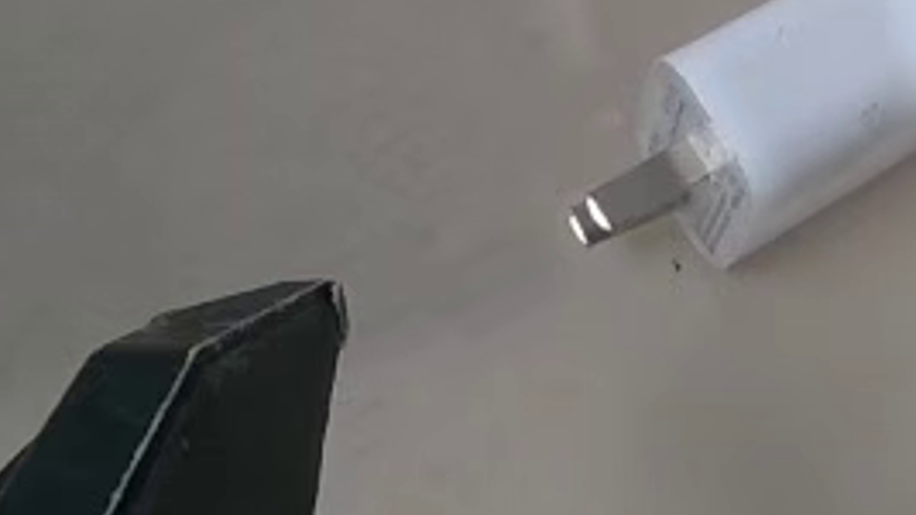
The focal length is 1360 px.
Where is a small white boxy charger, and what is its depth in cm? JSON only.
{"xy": [807, 97], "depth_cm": 17.2}
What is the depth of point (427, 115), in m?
0.20
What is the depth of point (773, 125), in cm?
17.0
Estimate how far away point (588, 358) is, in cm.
19.4
